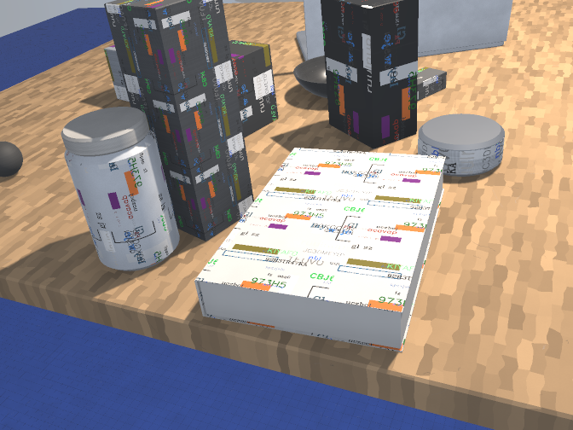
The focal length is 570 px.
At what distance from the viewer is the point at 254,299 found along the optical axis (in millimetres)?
411

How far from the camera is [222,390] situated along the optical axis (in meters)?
1.473

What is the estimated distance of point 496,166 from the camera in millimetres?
586

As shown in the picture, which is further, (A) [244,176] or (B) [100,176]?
(A) [244,176]

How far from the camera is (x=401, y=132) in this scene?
0.658 meters

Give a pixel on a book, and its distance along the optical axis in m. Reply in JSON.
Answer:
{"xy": [330, 247], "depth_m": 0.435}

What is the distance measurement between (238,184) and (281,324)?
166 mm

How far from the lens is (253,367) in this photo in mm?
1529

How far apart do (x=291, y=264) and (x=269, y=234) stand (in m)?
0.045

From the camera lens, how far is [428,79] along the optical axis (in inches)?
29.63

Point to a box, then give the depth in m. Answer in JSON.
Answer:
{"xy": [187, 105], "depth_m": 0.463}

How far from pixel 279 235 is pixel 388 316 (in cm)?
12.0

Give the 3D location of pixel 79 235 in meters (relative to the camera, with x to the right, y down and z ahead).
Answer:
(-0.202, 0.020, 0.558)

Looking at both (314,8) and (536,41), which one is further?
(536,41)

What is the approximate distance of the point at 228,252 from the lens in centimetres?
44.4

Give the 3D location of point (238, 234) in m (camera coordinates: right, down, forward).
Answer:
(-0.039, 0.016, 0.465)

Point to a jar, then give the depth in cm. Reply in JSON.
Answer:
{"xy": [121, 187], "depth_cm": 45.0}

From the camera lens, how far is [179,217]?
1.757ft

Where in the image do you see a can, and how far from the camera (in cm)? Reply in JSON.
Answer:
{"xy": [463, 142], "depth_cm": 56.2}

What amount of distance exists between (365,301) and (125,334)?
144.7 cm
